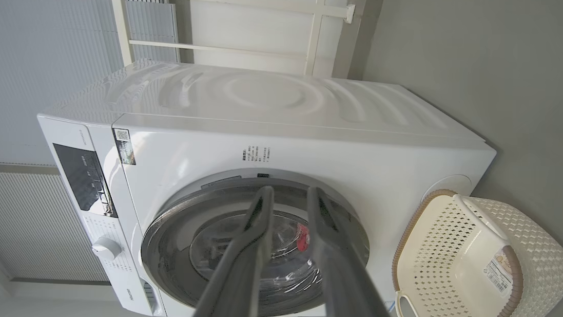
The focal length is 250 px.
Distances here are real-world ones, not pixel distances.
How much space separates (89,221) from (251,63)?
1093 mm

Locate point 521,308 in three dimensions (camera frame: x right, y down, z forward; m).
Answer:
(0.329, 0.203, 0.313)

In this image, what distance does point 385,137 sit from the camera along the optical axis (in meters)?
0.468

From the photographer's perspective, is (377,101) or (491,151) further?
(377,101)

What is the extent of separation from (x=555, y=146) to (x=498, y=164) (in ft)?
0.351

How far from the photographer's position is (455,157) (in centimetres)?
47.5

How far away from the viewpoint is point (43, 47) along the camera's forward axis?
1.260 m

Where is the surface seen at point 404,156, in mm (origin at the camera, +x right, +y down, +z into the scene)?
(226, -4, 463)

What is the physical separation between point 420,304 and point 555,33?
57.9cm

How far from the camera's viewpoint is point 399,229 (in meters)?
0.569

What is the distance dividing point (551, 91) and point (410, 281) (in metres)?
0.467

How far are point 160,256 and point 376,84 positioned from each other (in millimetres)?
790

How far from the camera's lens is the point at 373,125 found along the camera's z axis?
515mm

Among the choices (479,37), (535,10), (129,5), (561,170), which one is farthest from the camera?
(129,5)

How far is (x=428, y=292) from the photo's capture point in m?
0.559

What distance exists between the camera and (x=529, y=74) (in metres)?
0.449

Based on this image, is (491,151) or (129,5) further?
(129,5)

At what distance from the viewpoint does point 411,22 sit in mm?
841

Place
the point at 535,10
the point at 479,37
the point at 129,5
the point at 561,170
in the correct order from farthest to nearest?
the point at 129,5
the point at 479,37
the point at 535,10
the point at 561,170

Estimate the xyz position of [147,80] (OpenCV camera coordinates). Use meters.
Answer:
(-0.316, -0.181, 0.595)

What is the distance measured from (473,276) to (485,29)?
1.801 ft

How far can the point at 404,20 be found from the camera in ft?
2.895

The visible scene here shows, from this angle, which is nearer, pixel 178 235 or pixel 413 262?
pixel 178 235
